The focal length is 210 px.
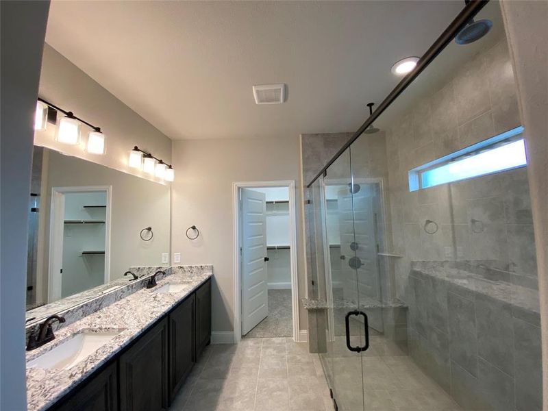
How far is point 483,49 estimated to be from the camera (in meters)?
1.23

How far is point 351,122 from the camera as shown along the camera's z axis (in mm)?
2592

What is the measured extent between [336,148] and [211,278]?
2412mm

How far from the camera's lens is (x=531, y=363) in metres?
1.10

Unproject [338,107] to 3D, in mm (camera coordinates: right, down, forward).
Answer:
(674, -1024, 2236)

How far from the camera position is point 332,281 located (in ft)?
7.83

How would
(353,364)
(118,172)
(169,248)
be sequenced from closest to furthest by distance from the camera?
(353,364) → (118,172) → (169,248)

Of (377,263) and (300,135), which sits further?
(300,135)

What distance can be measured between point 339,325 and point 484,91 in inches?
81.6

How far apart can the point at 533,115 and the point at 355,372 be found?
191 cm

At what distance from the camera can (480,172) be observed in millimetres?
1347

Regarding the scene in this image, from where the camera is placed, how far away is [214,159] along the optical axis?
117 inches

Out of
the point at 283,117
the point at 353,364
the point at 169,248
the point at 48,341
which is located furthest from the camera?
the point at 169,248

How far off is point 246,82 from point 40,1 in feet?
4.65

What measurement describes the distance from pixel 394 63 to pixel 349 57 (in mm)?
371

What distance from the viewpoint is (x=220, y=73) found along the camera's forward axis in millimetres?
1672

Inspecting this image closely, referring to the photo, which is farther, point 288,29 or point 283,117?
point 283,117

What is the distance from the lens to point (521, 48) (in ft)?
1.36

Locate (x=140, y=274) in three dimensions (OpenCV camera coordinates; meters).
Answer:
(-1.47, 0.76, 2.37)

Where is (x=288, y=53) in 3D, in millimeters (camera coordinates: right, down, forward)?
(97, -1055, 1486)

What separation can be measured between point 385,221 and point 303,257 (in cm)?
111

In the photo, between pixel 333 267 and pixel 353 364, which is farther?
pixel 333 267

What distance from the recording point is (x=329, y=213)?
7.88 ft
